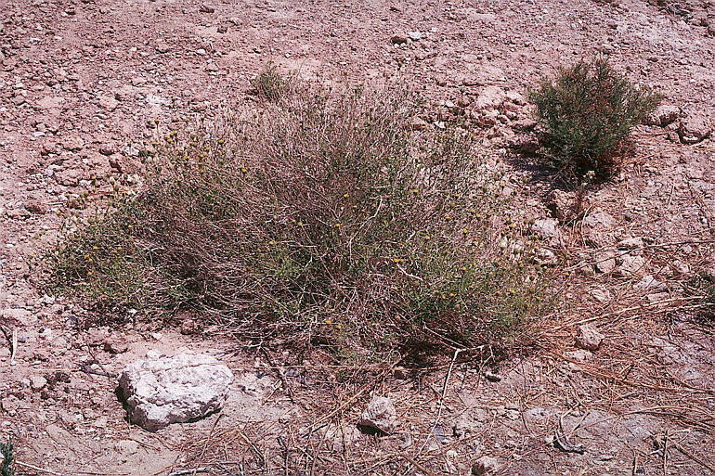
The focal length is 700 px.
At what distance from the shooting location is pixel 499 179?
4035mm

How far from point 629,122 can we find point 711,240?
0.90 meters

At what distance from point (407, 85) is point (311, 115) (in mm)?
1089

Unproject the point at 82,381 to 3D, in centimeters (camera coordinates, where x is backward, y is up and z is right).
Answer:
(-315, -65, -125)

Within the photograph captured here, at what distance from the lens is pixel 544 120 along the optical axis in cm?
462

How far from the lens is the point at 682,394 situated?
3154mm

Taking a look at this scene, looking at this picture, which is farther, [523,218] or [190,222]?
[523,218]

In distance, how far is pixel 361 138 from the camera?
387cm

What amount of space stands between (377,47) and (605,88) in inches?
68.9

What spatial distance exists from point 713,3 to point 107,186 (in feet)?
18.0

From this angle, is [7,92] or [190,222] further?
[7,92]

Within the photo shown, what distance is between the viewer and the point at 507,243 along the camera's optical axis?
139 inches

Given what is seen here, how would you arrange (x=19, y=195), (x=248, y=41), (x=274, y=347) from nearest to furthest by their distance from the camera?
(x=274, y=347)
(x=19, y=195)
(x=248, y=41)

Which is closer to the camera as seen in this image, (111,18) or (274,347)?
(274,347)

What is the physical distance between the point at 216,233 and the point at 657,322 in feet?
7.54

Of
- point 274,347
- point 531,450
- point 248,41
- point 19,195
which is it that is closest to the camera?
point 531,450

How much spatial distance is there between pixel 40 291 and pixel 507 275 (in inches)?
93.2

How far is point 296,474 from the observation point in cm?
278

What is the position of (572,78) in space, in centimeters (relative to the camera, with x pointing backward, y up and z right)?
(-473, 109, 146)

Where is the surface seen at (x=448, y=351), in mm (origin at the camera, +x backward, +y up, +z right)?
(-3320, -541, 437)

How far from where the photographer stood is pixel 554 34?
572 cm

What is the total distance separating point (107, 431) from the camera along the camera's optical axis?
9.59 feet

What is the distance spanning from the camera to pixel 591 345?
337cm
